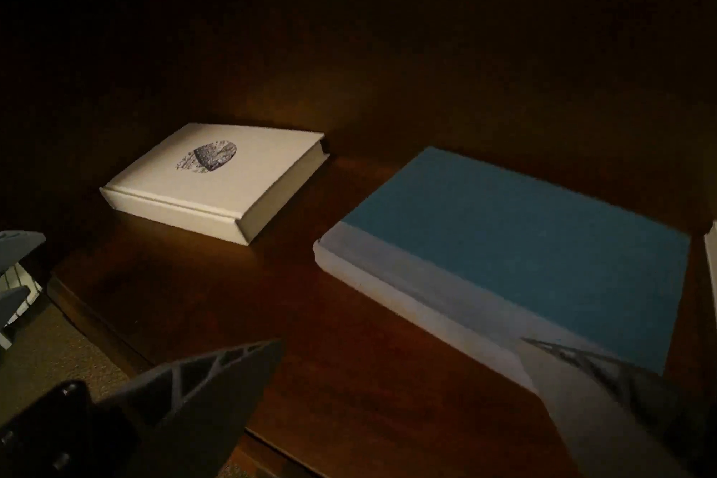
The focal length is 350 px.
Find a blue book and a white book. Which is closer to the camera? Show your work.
Blue book: pixel (490, 257), depth ~ 23.9 cm
White book: pixel (214, 180), depth ~ 34.6 cm
Comparison: 23.9 < 34.6
Closer: blue book
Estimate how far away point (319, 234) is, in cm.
32.1
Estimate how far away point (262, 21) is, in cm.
32.2
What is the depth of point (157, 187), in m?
0.350
